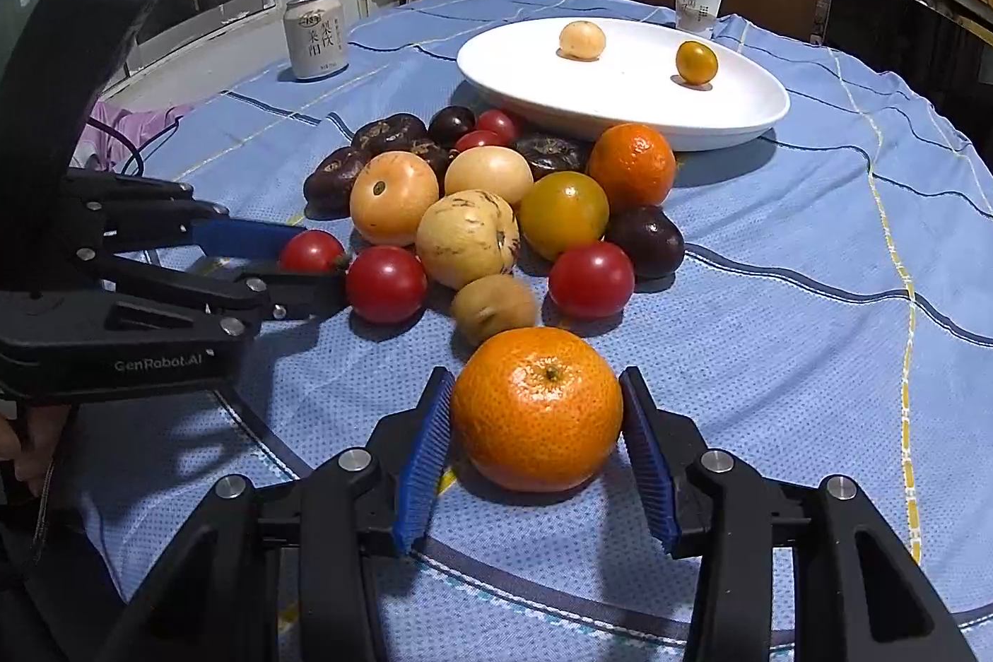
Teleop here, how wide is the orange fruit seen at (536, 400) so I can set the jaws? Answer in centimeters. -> That'd be about 4.4 centimetres.
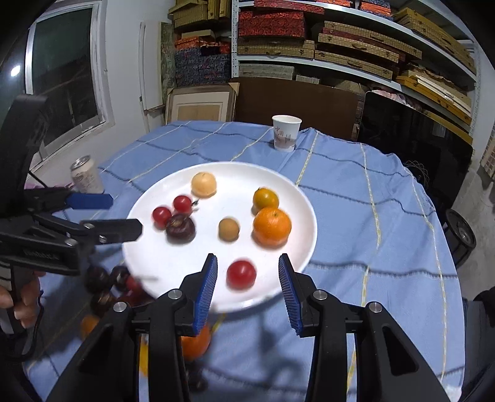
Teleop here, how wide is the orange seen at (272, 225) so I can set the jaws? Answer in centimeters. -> That'd be about 4.6 centimetres.
